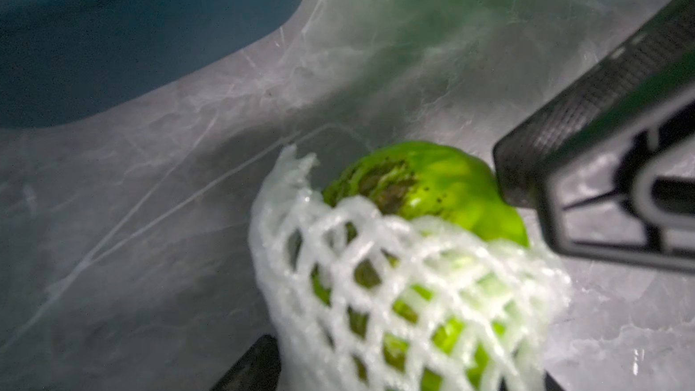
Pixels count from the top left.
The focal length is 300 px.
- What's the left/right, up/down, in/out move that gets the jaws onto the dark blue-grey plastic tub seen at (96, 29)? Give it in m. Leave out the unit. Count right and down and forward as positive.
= [-0.072, -0.087, 0.019]
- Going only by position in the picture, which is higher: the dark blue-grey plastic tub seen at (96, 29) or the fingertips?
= the dark blue-grey plastic tub seen at (96, 29)
